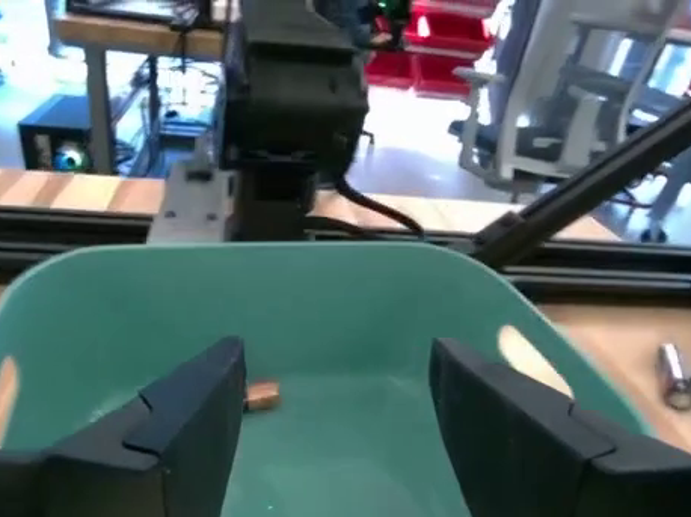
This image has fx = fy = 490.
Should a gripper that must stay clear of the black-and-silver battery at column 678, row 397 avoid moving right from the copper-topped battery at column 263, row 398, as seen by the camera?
Yes.
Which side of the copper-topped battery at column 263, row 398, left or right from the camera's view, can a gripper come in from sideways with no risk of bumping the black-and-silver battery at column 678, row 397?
Left.
